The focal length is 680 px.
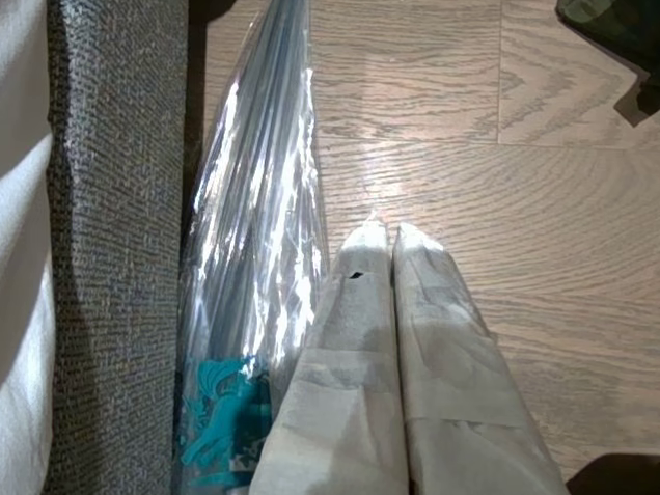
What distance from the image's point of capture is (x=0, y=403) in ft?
0.757

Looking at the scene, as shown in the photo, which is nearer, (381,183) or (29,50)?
(29,50)

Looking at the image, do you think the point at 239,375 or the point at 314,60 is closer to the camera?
the point at 239,375

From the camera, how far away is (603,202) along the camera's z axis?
0.603 m

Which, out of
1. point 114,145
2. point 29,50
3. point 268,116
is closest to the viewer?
point 29,50

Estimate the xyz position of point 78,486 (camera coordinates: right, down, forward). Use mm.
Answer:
(-116, 109, 302)

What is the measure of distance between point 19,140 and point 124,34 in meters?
0.118

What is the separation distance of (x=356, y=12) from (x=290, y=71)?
87 mm

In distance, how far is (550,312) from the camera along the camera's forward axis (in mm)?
597

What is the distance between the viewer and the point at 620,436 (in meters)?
0.589

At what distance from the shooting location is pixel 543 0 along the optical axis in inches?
24.27

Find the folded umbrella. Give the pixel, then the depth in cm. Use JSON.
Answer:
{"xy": [263, 238], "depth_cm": 56.2}

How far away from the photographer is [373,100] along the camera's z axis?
614mm

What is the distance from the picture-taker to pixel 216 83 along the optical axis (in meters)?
0.619

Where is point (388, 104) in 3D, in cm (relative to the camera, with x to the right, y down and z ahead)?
(5.1, -12.8, 61.4)

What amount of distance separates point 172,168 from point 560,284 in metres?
0.351

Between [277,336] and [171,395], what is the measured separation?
10.1 centimetres

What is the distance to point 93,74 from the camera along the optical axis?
31.1 centimetres
